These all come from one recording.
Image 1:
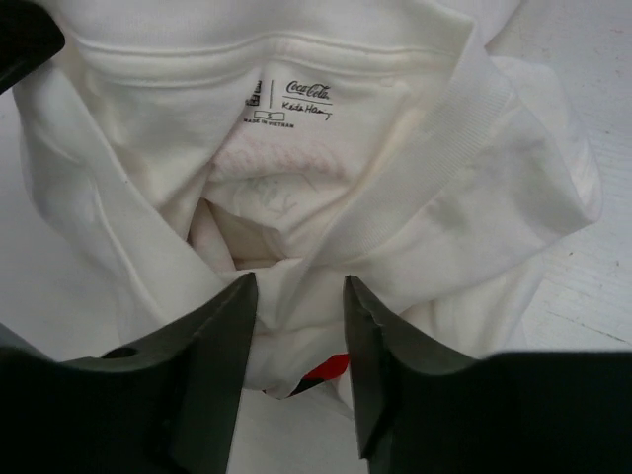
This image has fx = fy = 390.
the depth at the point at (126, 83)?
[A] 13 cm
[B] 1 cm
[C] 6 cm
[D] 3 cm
A
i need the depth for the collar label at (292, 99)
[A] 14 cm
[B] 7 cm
A
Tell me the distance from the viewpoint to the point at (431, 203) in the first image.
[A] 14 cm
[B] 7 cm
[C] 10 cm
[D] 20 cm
A
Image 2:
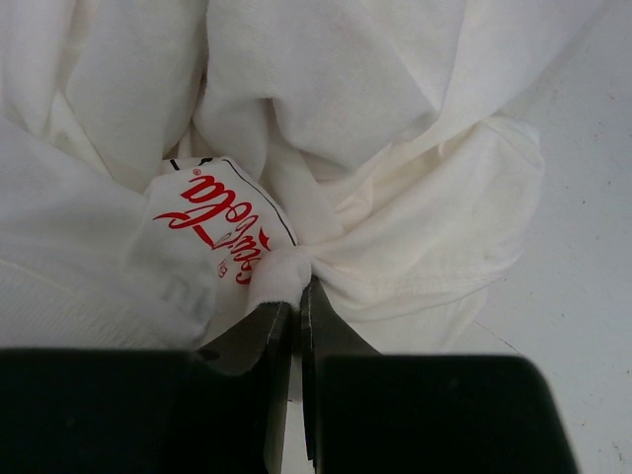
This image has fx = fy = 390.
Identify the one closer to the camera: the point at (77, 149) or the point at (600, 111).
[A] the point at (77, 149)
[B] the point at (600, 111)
A
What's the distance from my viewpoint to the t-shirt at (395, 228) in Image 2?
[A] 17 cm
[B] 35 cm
A
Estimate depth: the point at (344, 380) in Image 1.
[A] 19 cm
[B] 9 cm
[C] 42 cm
A
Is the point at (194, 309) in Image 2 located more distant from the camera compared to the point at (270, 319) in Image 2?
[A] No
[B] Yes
B
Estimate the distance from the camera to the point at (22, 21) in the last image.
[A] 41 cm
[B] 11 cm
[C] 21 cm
B
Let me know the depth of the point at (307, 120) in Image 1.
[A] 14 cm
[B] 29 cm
A
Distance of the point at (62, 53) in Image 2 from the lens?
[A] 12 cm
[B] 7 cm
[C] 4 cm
A
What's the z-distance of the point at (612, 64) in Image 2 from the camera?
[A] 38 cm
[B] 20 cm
B
